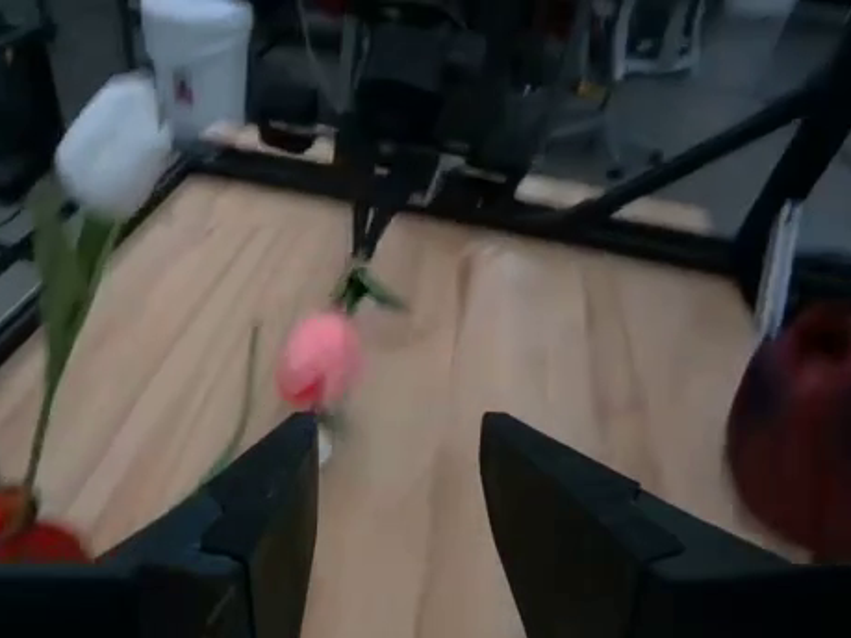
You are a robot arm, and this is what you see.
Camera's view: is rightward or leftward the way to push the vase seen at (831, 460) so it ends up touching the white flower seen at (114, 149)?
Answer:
Leftward
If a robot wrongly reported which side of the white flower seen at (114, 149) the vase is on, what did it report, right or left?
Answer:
Left
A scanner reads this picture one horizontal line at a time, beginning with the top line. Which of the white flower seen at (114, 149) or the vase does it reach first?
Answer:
The white flower
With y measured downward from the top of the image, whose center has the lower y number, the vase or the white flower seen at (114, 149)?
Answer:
The white flower
